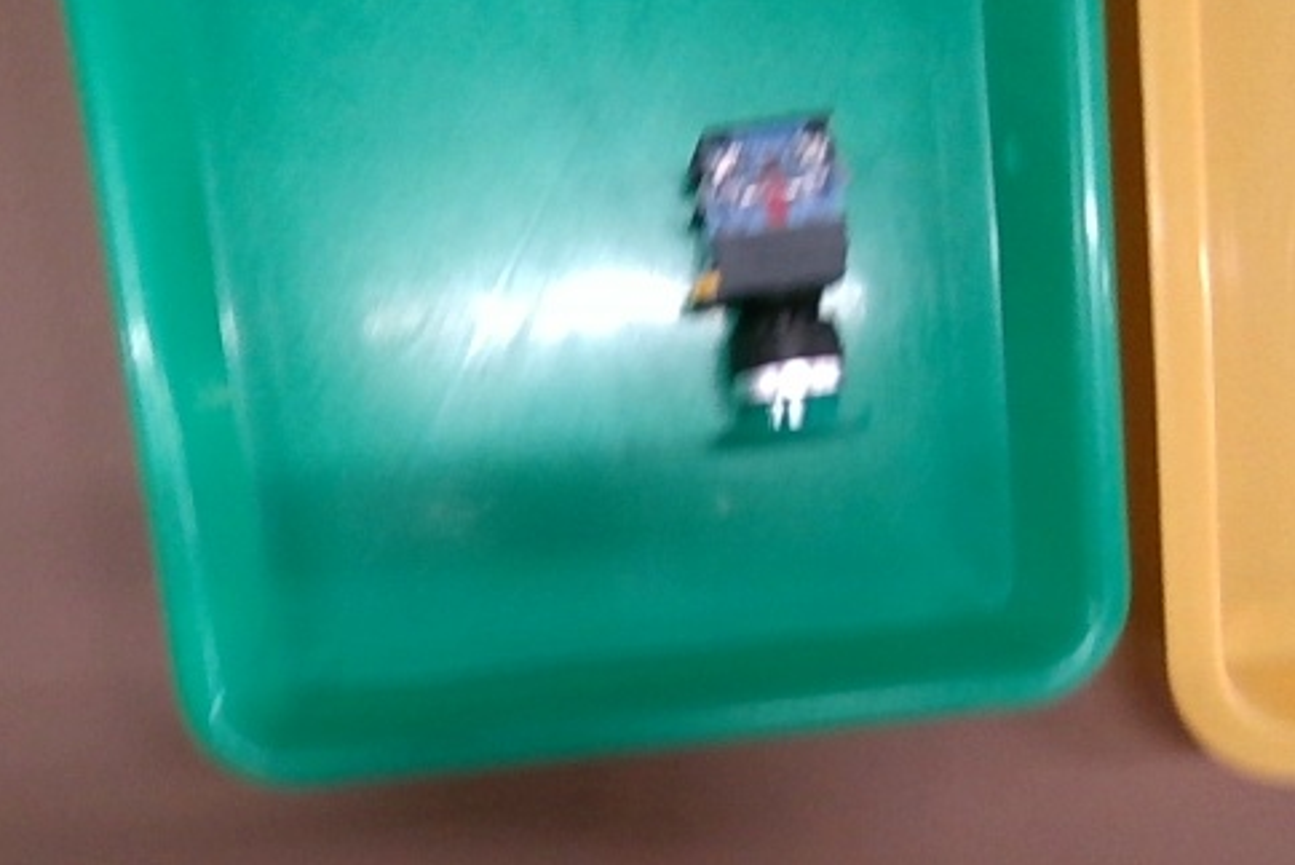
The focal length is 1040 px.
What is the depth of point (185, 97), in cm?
27.3
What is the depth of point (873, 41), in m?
0.27
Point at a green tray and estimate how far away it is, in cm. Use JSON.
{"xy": [474, 526], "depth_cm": 29.2}
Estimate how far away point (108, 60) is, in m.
0.25
